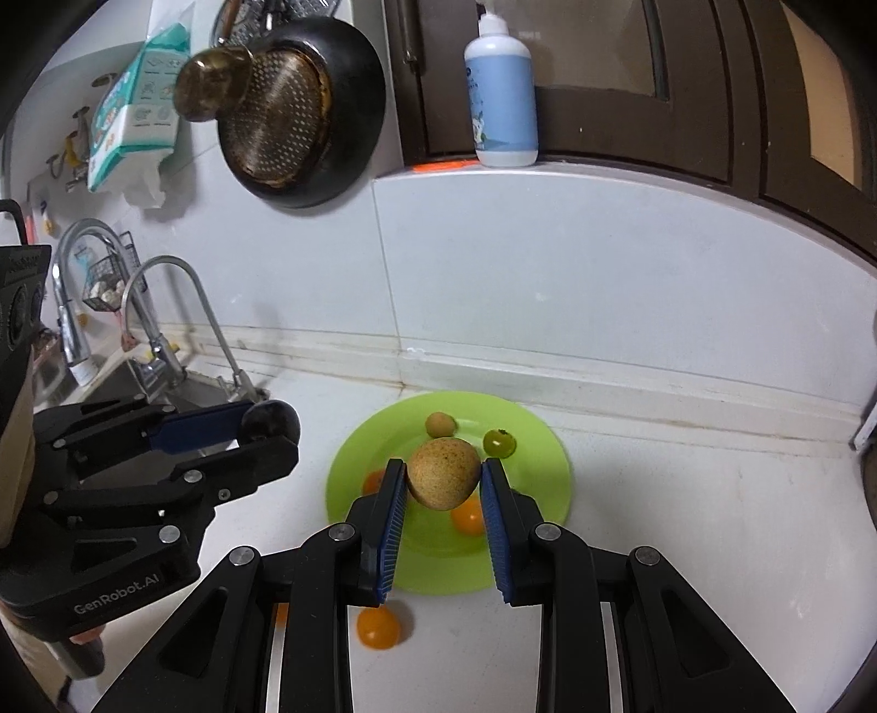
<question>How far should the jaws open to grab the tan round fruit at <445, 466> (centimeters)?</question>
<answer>2.4 centimeters</answer>
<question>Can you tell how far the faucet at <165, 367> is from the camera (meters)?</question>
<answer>0.491 meters</answer>
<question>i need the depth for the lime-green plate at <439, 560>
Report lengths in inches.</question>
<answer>9.2 inches</answer>
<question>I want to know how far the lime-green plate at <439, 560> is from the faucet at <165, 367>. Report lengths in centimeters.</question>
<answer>61.2 centimeters</answer>
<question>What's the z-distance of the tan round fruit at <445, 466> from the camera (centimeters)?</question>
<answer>10.9 centimeters</answer>
